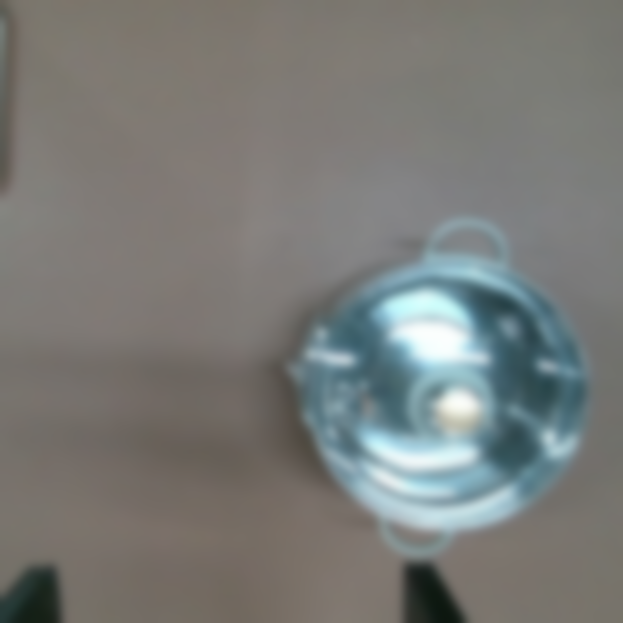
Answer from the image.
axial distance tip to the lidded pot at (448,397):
29.5 centimeters.
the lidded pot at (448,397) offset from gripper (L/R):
Right 15.3 centimeters.
